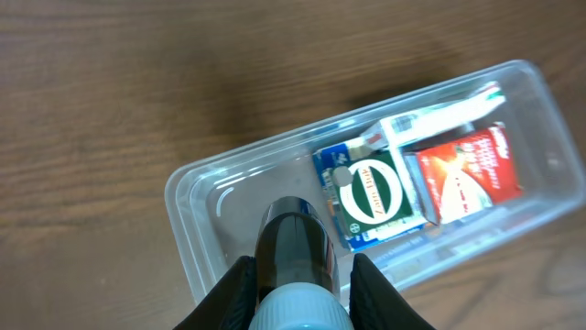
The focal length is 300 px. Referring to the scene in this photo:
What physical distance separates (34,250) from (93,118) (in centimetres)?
13.2

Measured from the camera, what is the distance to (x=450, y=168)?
0.262m

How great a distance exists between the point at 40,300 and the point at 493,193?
41.7 centimetres

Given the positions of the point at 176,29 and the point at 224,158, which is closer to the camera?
the point at 224,158

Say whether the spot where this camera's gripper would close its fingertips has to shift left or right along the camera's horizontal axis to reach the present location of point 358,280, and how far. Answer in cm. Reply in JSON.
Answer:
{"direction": "right", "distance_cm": 1.8}

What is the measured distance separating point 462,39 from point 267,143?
30.7 cm

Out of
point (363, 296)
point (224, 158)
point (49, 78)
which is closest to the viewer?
point (363, 296)

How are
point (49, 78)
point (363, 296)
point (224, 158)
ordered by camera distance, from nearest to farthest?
1. point (363, 296)
2. point (224, 158)
3. point (49, 78)

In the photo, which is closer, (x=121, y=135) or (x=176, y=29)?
(x=121, y=135)

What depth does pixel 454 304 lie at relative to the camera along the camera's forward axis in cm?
31.5

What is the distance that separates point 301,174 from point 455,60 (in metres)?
0.238

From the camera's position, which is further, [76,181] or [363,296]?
[76,181]

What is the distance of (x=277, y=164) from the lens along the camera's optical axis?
31.0 cm

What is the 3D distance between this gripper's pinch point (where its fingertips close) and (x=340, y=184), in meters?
0.169

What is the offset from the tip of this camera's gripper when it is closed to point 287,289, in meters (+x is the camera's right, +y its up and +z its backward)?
(-0.001, -0.001, 0.011)

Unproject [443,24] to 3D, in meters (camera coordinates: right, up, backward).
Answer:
(0.184, 0.175, -0.365)

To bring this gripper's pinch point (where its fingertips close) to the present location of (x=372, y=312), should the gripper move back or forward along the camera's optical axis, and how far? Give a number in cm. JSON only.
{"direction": "back", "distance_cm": 2.7}

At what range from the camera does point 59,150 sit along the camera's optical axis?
11.15 inches

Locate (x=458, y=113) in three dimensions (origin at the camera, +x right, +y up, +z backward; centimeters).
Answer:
(14.0, 4.5, -25.4)

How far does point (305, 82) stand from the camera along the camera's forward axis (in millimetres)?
328

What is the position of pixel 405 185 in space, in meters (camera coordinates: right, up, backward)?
(0.099, -0.018, -0.268)

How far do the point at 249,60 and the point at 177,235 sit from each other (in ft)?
0.675

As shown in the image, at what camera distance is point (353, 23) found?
34.7 centimetres

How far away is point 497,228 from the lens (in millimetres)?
260

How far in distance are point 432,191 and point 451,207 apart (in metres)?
0.023

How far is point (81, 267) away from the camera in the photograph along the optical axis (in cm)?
27.1

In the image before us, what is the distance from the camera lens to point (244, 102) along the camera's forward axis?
31.5 cm
